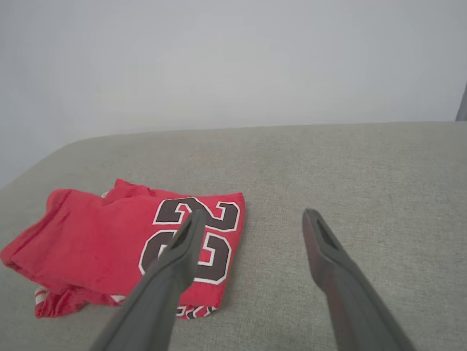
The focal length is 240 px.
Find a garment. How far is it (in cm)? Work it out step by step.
Position in the image: (122, 248)
Edge pixels: (4, 247), (236, 250)
Size in pixels = √((236 - 4)² + (250 - 247)²) = 232 px
True size ≈ 22.3 cm
Depth = focal length · true size / size in pixels = 240 · 22.3 / 232 = 23.1 cm
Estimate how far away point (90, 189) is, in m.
0.41
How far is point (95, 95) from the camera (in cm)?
68.8
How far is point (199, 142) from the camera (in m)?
0.45
